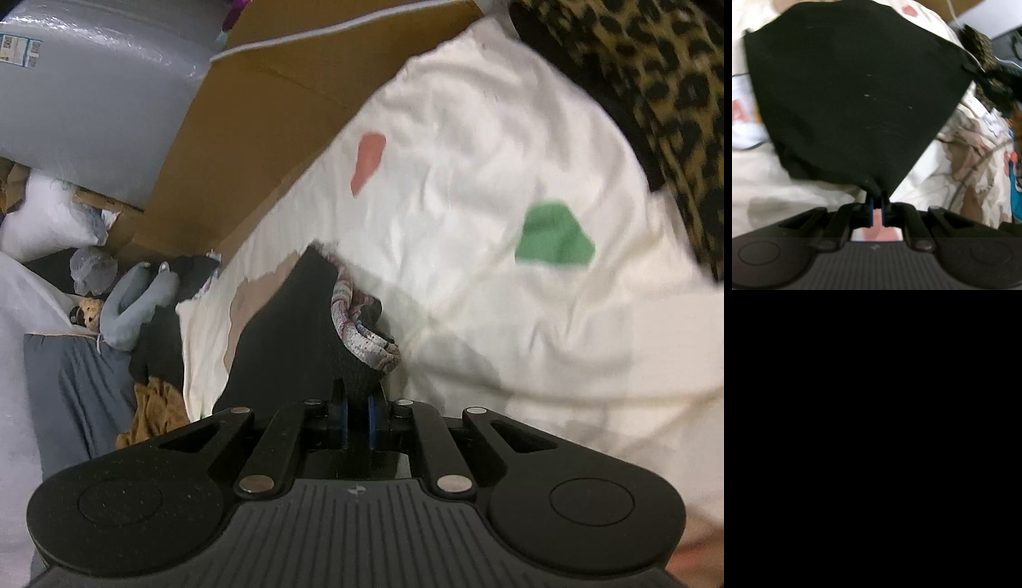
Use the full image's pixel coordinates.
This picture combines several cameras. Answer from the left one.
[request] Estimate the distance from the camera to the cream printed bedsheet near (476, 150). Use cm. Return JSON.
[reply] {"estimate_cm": 24.2}
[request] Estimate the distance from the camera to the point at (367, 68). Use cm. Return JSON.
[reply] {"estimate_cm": 37.4}
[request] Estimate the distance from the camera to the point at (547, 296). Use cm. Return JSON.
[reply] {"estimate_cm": 17.6}
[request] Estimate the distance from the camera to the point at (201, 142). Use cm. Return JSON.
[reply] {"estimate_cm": 50.2}
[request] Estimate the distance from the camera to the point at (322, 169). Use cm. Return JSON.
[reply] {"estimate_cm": 44.9}
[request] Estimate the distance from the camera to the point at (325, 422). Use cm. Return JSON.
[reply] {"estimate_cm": 9.2}
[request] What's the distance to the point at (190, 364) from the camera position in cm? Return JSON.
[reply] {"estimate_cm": 64.9}
